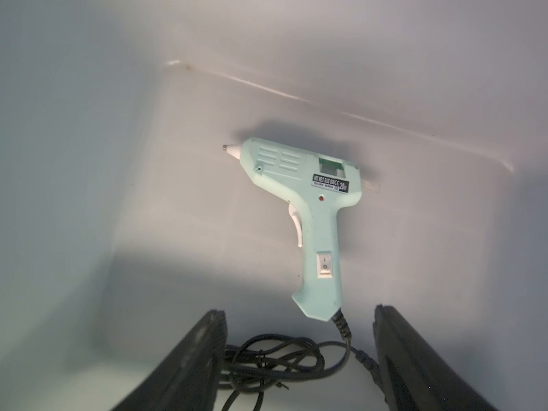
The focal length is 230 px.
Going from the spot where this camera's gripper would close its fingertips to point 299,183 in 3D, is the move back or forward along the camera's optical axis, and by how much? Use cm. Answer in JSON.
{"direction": "forward", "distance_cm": 6.4}

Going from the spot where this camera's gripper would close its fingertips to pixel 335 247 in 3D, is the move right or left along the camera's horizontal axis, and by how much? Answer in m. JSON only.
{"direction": "right", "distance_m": 0.028}

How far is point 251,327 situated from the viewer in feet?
0.67

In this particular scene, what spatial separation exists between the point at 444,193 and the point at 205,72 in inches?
9.03

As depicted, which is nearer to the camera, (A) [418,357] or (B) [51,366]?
(A) [418,357]

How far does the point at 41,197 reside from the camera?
15.0 cm

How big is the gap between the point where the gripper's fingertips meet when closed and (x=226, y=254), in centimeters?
12.2

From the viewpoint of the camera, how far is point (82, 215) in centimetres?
17.7

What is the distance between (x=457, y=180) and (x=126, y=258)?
294 millimetres

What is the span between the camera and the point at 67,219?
0.17 metres

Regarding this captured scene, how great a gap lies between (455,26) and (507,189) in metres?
0.16

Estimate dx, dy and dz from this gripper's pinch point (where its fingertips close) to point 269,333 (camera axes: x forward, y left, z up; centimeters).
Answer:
(10.8, 1.7, -5.4)

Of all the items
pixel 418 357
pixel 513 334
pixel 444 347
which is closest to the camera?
pixel 418 357

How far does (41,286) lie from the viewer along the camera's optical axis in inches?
6.50

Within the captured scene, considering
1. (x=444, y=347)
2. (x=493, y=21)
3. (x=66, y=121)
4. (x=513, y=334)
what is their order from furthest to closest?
(x=444, y=347), (x=513, y=334), (x=66, y=121), (x=493, y=21)

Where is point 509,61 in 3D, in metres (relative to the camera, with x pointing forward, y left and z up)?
(0.106, -0.123, 0.070)

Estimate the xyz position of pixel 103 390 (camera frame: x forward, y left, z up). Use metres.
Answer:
(0.197, 0.131, -0.134)

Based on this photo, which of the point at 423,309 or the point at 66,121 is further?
the point at 423,309

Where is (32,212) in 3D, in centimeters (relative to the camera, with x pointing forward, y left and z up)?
(14.7, 13.9, -0.4)

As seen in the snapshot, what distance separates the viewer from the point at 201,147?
0.663ft

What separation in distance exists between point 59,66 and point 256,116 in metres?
0.12

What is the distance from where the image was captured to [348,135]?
0.630ft

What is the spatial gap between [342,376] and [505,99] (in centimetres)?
22.9

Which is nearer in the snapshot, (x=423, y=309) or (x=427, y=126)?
(x=427, y=126)

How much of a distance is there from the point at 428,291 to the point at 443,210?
0.230ft

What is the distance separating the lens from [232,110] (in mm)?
198

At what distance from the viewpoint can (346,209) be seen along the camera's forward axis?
0.649 feet
